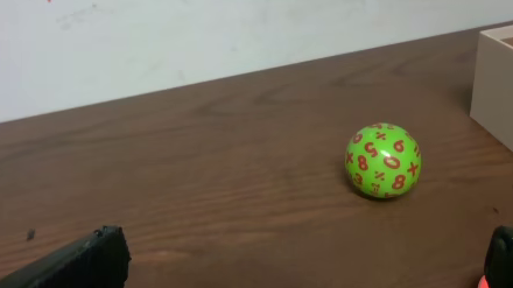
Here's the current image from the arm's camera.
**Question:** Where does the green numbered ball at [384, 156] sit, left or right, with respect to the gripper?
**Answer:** Right.

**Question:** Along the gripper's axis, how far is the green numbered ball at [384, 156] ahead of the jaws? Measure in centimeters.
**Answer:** Approx. 19.1 centimeters.

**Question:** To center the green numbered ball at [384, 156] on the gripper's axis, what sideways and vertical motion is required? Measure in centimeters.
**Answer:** Right by 6.9 centimeters, down by 9.6 centimeters.

